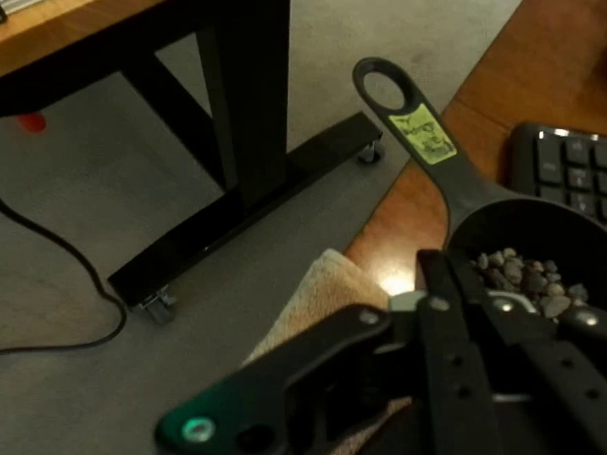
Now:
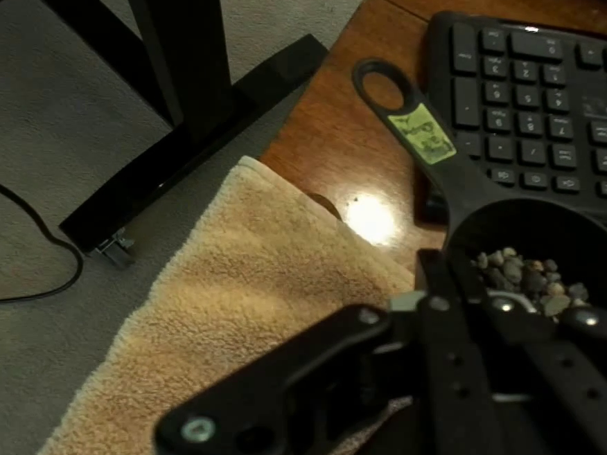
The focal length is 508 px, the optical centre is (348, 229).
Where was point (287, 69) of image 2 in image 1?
[338, 142]
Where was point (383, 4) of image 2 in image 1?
[467, 111]
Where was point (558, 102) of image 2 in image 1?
out of view
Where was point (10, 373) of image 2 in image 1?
[41, 424]
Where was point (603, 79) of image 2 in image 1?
out of view
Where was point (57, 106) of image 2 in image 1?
[118, 164]
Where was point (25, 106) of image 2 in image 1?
[89, 161]
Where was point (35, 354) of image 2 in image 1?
[67, 406]
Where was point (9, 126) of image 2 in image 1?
[72, 179]
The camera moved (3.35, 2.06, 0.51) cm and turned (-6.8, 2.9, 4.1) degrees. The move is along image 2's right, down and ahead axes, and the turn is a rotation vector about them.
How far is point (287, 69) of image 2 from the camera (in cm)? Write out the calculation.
In image 1: (338, 142)
Lens distortion: small
Without the rotation = (338, 142) rotated by (6.8, -2.9, -4.1) degrees = (303, 80)
Disparity in x = 303 - 287 = 16 px
Pixels from centre = 303 - 348 = -45 px
Depth = (focal length · move right - pixels from centre · move ahead) / disparity = (508 · 3.35 - (-45) · 0.51) / 16 = (1701.8 - (-22.95)) / 16 = 1724.75 / 16 = 107.8 cm
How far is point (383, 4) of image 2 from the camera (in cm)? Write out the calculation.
In image 1: (467, 111)
Lens distortion: small
Without the rotation = (467, 111) rotated by (6.8, -2.9, -4.1) degrees = (433, 39)
Disparity in x = 433 - 383 = 50 px
Pixels from centre = 433 - 348 = 85 px
Depth = (focal length · move right - pixels from centre · move ahead) / disparity = (508 · 3.35 - 85 · 0.51) / 50 = (1701.8 - 43.35) / 50 = 1658.45 / 50 = 33.2 cm
